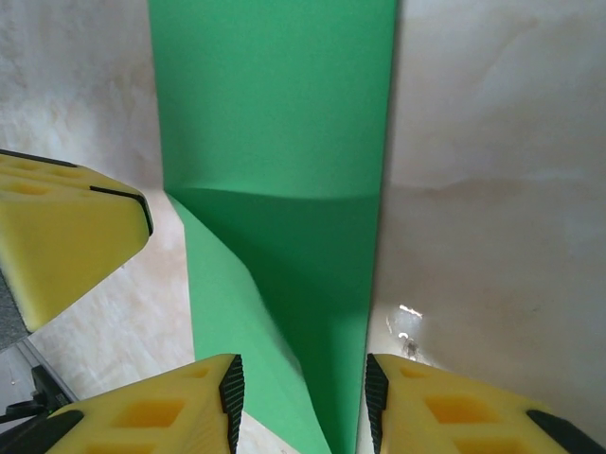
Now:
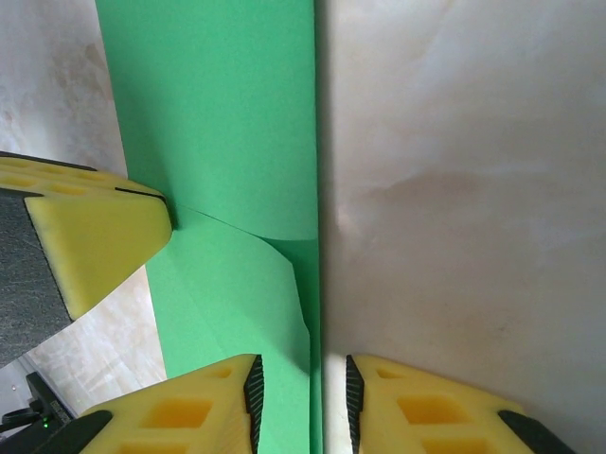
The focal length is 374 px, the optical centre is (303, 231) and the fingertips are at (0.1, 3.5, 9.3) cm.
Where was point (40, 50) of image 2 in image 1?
[100, 54]
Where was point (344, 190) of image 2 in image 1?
[398, 190]
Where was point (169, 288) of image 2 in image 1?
[206, 278]
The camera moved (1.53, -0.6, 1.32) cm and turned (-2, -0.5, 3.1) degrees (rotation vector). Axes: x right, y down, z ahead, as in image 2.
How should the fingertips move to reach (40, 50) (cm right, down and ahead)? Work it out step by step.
Match in image 1: (100, 54)
Lens distortion: small
Without the rotation = (100, 54) rotated by (2, 0.5, -3.1) degrees = (91, 50)
Shift in x = 91 - 40 = 51 px
Pixels from centre = 91 - 303 = -212 px
Depth = (focal length · move right - pixels from centre · move ahead) / shift = (374 · 1.53 - (-212) · 1.32) / 51 = (572.22 - (-279.84)) / 51 = 852.06 / 51 = 16.7 cm
Right of the camera ≈ -11.9 cm
Down from the camera ≈ -8.2 cm
From the fingertips = (right, down, depth) - fingertips = (-11.9, -8.2, 16.7) - (0.1, 3.5, 9.3) = (-12.0, -11.7, 7.4) cm
Between the fingers? no
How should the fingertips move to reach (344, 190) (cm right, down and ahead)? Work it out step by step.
Match in image 1: (398, 190)
Lens distortion: small
Without the rotation = (398, 190) rotated by (2, 0.5, -3.1) degrees = (399, 171)
Shift in x = 399 - 344 = 55 px
Pixels from centre = 399 - 303 = 96 px
Depth = (focal length · move right - pixels from centre · move ahead) / shift = (374 · 1.53 - 96 · 1.32) / 55 = (572.22 - 126.72) / 55 = 445.5 / 55 = 8.1 cm
Right of the camera = (x - centre x) · depth / focal length = (344 - 303) · 8.1 / 374 = 0.9 cm
Down from the camera = (y - centre y) · depth / focal length = (190 - 231) · 8.1 / 374 = -0.9 cm
From the fingertips = (right, down, depth) - fingertips = (0.9, -0.9, 8.1) - (0.1, 3.5, 9.3) = (0.8, -4.4, -1.2) cm
Between the fingers? no
